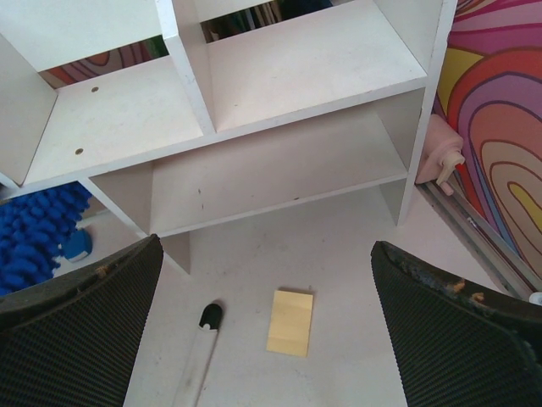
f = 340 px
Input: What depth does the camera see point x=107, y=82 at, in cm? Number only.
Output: 37
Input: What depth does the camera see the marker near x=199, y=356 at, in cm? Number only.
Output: 42
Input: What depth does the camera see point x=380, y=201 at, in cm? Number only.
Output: 50
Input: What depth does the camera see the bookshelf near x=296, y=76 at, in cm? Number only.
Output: 30
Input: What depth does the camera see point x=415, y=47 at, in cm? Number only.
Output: 28
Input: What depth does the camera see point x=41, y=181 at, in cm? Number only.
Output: 30
